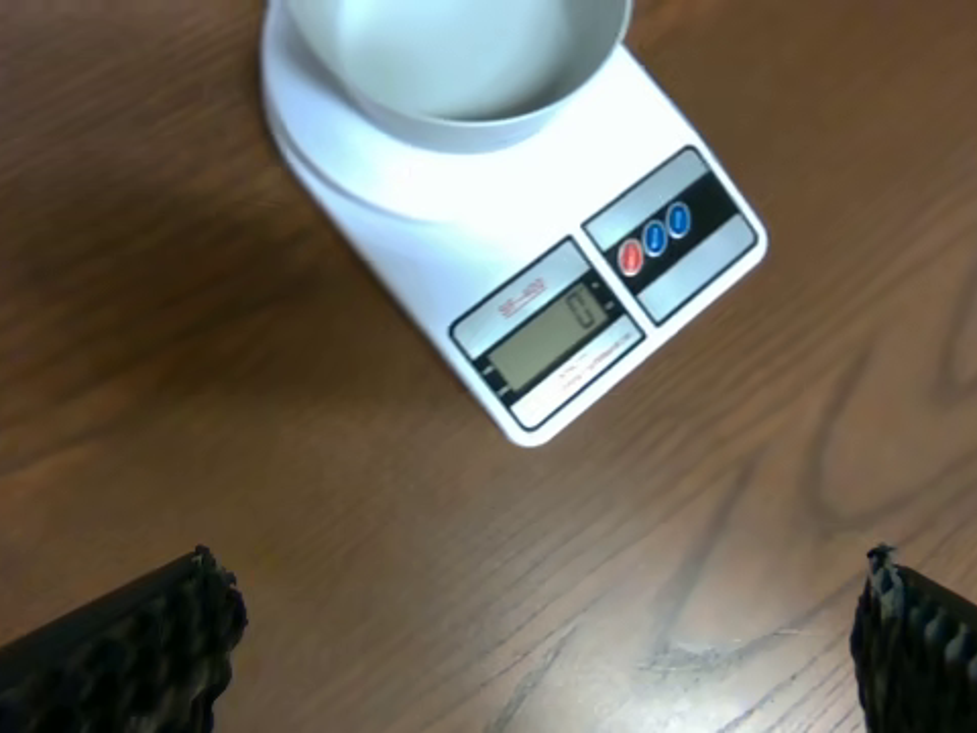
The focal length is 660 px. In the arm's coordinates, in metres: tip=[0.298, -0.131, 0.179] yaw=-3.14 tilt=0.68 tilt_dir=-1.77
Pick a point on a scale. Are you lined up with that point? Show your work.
Scale: at (554, 245)
Going straight down, the gripper lands at: (477, 538)
Gap right in the image ~ 0.026 m
Gap up in the image ~ 0.121 m
Image right, in the arm's axes = (cos(yaw), sin(yaw)) = (cos(-3.14), sin(-3.14)) = (-1.000, -0.002)
Image up, in the arm's axes = (-sin(yaw), cos(yaw)) = (0.002, -1.000)
Move = gap right * image right + gap up * image up = 0.026 * (-1.000, -0.002) + 0.121 * (0.002, -1.000) = (-0.026, -0.121) m
New position = tip + move = (0.298, -0.131) + (-0.026, -0.121) = (0.272, -0.252) m
Length of the move = sqrt((-0.026)**2 + (-0.121)**2) = 0.124 m
Lined up (within 0.02 m)? 0.124 >= 0.02, so no
